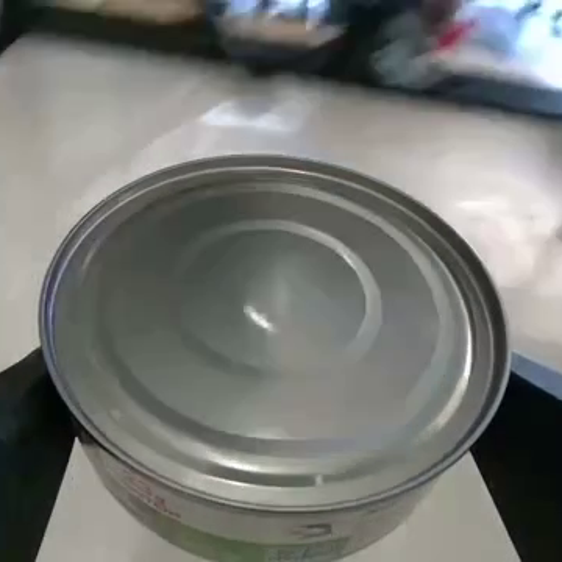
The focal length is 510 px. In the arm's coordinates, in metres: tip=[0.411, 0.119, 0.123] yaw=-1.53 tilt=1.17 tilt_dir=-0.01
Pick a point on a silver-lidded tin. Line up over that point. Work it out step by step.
Silver-lidded tin: pixel (269, 337)
Where the gripper would land: (278, 367)
Gap right in the picture: about -0.005 m
Gap up in the picture: about -0.007 m (measured in the arm's xy plane; from this camera angle, the point appears above the landing spot)
Picture right, in the arm's axes = (cos(yaw), sin(yaw)) = (cos(-1.53), sin(-1.53)) = (0.041, -0.999)
Picture up, in the arm's axes = (-sin(yaw), cos(yaw)) = (0.999, 0.041)
Move = gap right * picture right + gap up * picture up = -0.005 * (0.041, -0.999) + (-0.007) * (0.999, 0.041) = (-0.007, 0.005) m
Target = tip + move = (0.411, 0.119) + (-0.007, 0.005) = (0.404, 0.124) m
Length of the move = sqrt((-0.007)^2 + 0.005^2) = 0.009 m
Lined up already (within 0.02 m)? 0.009 < 0.02, so yes
